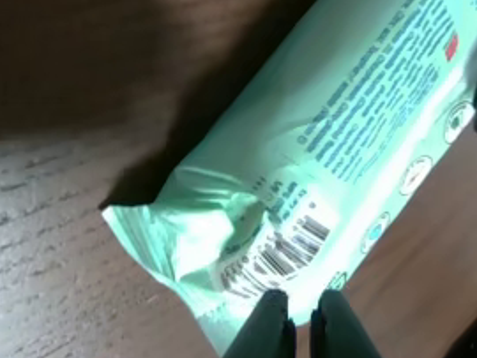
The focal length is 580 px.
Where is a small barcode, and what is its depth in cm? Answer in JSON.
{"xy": [260, 272], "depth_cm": 11.6}
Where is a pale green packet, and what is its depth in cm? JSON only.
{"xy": [271, 212], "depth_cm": 10.9}
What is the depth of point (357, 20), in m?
0.110
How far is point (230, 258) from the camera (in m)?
0.111
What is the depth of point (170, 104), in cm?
10.6
